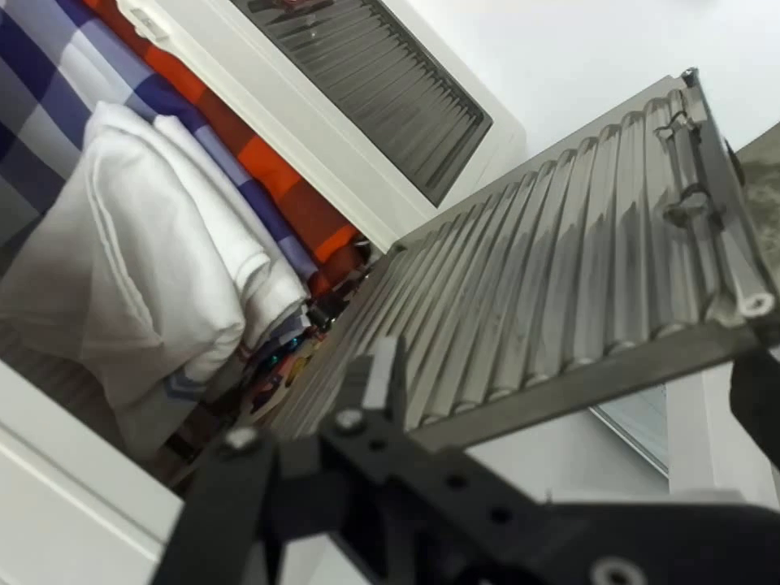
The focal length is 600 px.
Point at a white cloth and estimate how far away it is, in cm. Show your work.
Pixel: (140, 270)
Endpoints: (58, 200), (228, 358)
Apparent size = sqrt((228 - 58)^2 + (358 - 200)^2) = 232 px
Actual size: about 13.6 cm
Distance from the camera = focal length * actual size / apparent size = 600 * 13.6 / 232 = 35.2 cm
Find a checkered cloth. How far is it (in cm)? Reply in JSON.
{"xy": [32, 62], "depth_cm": 38.1}
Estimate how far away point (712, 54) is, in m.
0.560
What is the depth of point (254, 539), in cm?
8.6
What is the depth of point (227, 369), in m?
0.397
